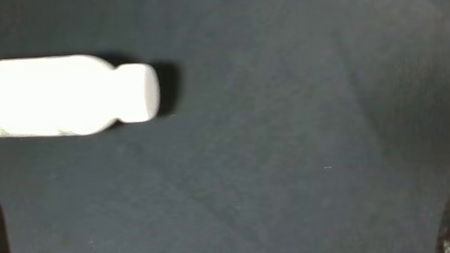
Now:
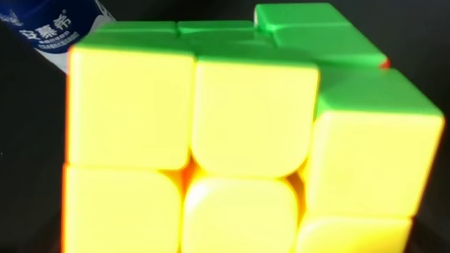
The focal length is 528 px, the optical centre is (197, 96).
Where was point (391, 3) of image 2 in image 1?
out of view
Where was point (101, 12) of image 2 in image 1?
out of view
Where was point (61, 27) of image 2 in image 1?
out of view
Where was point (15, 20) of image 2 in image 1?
out of view
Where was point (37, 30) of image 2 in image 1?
out of view
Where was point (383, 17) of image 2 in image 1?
out of view
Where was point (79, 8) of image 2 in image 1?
out of view
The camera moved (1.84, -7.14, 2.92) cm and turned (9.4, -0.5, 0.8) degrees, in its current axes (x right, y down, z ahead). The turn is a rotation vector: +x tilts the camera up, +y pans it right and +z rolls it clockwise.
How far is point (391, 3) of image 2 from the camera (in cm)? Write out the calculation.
Same point in image 1: out of view, so can't triangulate
Depth by eye ≈ 38.6 cm
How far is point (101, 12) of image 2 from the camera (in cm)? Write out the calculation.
Same point in image 1: out of view, so can't triangulate
Depth by eye ≈ 32.7 cm
